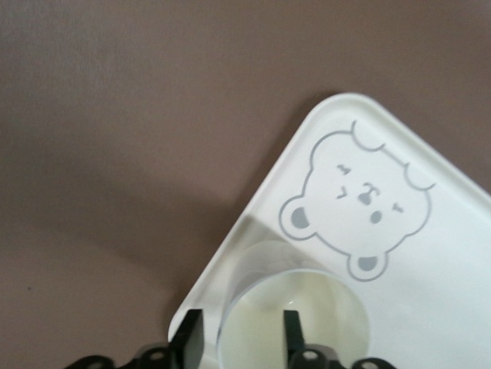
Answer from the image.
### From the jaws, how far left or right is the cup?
right: 0.046 m

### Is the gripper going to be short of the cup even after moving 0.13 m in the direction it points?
no

